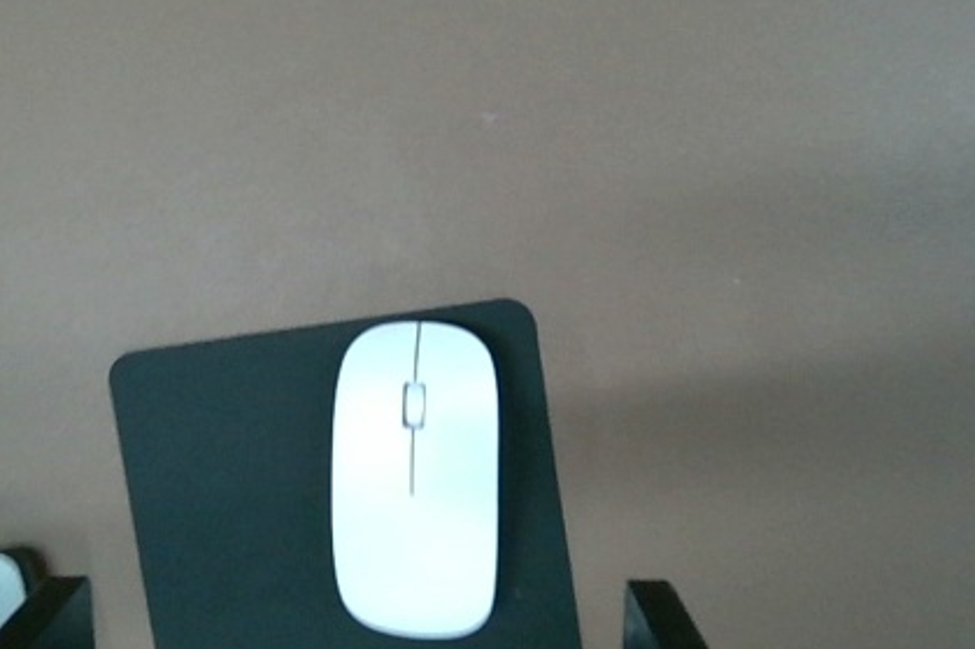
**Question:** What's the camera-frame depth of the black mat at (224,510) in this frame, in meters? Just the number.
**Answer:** 0.338

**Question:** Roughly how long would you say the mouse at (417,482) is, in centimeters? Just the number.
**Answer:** 11.3

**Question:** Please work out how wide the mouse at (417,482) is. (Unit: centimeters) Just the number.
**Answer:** 5.6

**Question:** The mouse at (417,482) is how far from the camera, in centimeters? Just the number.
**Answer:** 30.2

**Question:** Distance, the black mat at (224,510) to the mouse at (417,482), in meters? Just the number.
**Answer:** 0.083

